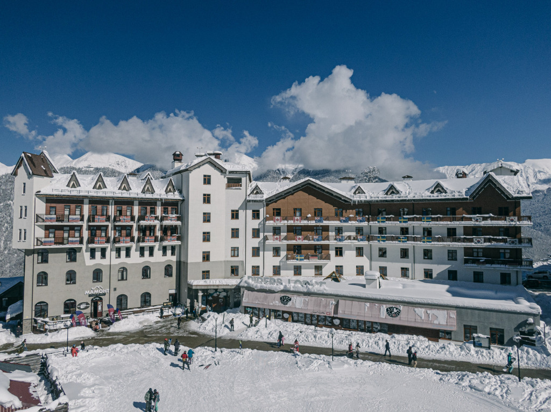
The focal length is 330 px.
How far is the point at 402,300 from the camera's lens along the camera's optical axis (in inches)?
1346

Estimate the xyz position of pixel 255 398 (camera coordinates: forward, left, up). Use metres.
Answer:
(23.41, 1.38, -13.61)

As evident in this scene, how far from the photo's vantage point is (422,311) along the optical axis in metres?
33.1

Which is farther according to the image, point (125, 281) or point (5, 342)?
point (125, 281)

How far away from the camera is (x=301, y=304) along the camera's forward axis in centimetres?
3856

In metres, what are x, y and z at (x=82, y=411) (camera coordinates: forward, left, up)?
(21.66, 12.57, -13.40)

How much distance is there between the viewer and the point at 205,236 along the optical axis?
46625mm

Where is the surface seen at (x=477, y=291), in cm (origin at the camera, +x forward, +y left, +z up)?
(3553, -2155, -915)

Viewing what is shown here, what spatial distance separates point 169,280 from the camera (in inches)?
1863

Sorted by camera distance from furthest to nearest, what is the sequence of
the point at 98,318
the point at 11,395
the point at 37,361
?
the point at 98,318, the point at 37,361, the point at 11,395

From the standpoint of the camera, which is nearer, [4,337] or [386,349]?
[386,349]

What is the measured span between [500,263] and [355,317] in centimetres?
1886

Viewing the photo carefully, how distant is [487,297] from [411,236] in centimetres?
1145

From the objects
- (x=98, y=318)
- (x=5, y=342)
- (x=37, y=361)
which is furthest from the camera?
(x=98, y=318)

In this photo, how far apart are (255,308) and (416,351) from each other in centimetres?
1899

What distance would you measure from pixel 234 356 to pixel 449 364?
18430mm

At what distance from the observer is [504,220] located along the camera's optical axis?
38.8m

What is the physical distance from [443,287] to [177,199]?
1413 inches

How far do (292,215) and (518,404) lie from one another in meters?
31.3

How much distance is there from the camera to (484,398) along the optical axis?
2209cm

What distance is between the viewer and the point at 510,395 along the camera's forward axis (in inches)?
867

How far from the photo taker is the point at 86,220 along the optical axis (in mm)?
42281
